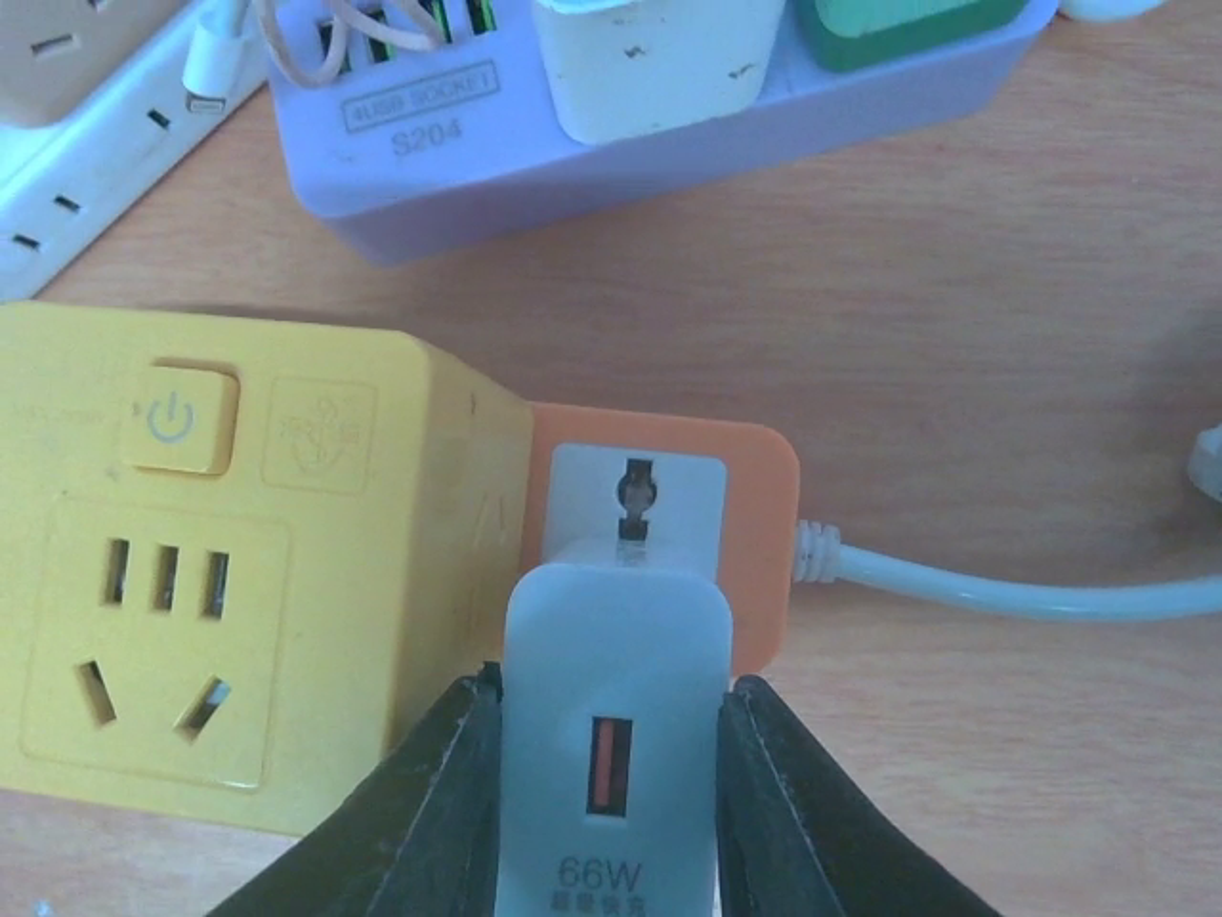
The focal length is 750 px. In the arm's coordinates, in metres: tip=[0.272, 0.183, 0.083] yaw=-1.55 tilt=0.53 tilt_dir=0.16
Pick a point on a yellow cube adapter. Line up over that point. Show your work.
Yellow cube adapter: at (260, 533)
Going straight down, the gripper lands at: (610, 719)
Error right in the image ≈ -0.039 m
Error up in the image ≈ 0.024 m
Image right, in the arm's axes = (cos(yaw), sin(yaw)) = (cos(-1.55), sin(-1.55)) = (0.021, -1.000)
Image up, in the arm's axes = (-sin(yaw), cos(yaw)) = (1.000, 0.021)
Move = error right × image right + error up × image up = -0.039 × (0.021, -1.000) + 0.024 × (1.000, 0.021) = (0.023, 0.040) m
Goal = tip + move = (0.272, 0.183) + (0.023, 0.040) = (0.295, 0.223) m
Distance to move = √(0.023² + 0.040²) = 0.046 m
Lined up before moving (within 0.02 m)? 0.046 ≥ 0.02, so no
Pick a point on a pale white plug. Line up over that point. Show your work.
Pale white plug: at (617, 631)
Going straight down, the gripper lands at: (610, 719)
Error right in the image ≈ 0.001 m
Error up in the image ≈ 0.013 m
Image right, in the arm's axes = (cos(yaw), sin(yaw)) = (cos(-1.55), sin(-1.55)) = (0.021, -1.000)
Image up, in the arm's axes = (-sin(yaw), cos(yaw)) = (1.000, 0.021)
Move = error right × image right + error up × image up = 0.001 × (0.021, -1.000) + 0.013 × (1.000, 0.021) = (0.013, -0.001) m
Goal = tip + move = (0.272, 0.183) + (0.013, -0.001) = (0.285, 0.182) m
Distance to move = √(0.013² + (-0.001)²) = 0.013 m
Lined up before moving (within 0.02 m)? 0.013 < 0.02, so yes
